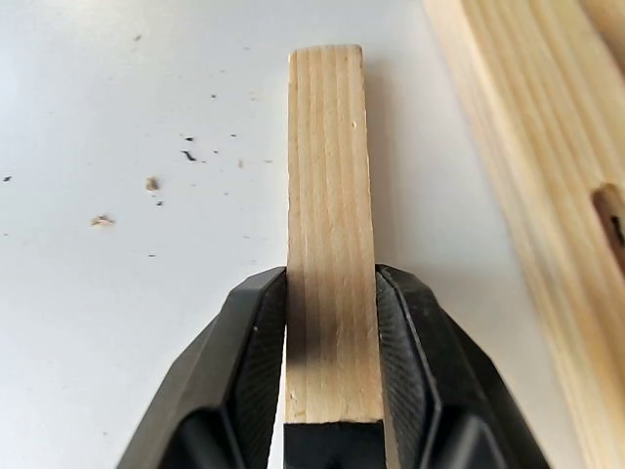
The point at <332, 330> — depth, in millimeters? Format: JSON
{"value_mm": 88}
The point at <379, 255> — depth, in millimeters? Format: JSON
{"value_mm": 114}
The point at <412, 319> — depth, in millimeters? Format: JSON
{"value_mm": 65}
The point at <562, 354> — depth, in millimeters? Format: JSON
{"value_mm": 92}
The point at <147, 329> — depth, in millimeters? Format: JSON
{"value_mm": 109}
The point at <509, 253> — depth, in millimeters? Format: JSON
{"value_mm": 108}
